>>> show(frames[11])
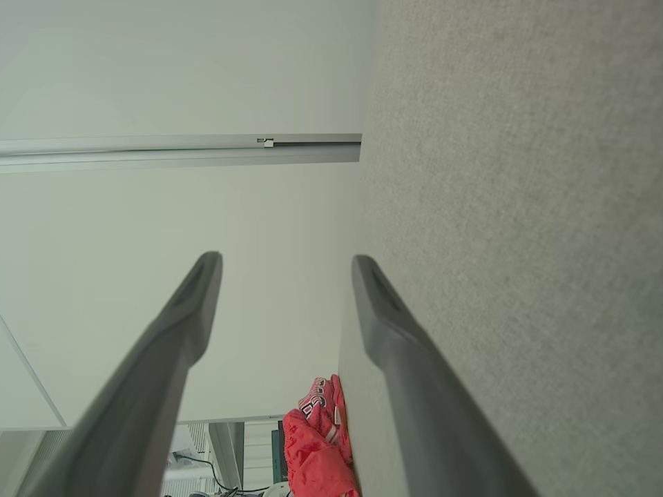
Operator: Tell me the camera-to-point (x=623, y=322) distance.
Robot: around 5.1 inches
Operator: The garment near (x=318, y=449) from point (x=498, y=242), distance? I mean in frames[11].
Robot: around 19.3 inches
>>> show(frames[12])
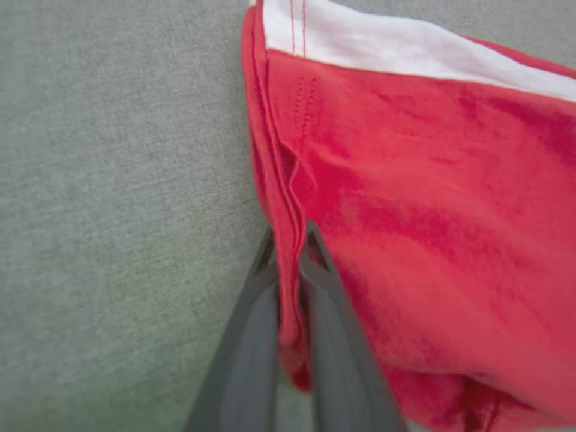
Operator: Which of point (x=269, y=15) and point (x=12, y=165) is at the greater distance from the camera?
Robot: point (x=269, y=15)
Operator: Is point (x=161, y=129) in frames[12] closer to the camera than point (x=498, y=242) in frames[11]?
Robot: yes
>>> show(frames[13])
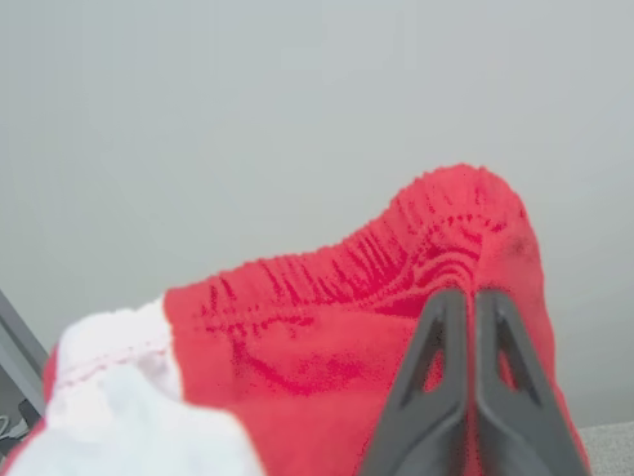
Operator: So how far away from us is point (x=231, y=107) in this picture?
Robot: around 25.0 inches
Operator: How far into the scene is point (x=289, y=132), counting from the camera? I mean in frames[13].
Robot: around 24.7 inches
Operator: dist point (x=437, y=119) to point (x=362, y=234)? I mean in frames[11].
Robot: around 8.0 inches
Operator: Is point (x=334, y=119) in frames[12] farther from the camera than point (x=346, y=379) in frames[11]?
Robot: no
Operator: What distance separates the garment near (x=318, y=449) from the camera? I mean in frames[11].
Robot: around 21.1 inches
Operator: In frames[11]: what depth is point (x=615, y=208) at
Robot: around 5.0 inches
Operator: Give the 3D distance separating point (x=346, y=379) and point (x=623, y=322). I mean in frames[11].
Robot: around 18.6 inches
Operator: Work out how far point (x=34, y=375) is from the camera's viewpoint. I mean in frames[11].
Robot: around 38.3 inches
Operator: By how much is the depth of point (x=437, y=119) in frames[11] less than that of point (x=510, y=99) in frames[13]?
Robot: 12.5 inches
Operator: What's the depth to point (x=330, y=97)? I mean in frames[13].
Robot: around 23.5 inches
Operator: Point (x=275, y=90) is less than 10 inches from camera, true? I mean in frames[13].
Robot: no
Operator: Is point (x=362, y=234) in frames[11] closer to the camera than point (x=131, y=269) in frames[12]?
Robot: no
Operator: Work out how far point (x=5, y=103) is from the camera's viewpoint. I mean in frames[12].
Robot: around 4.3 inches
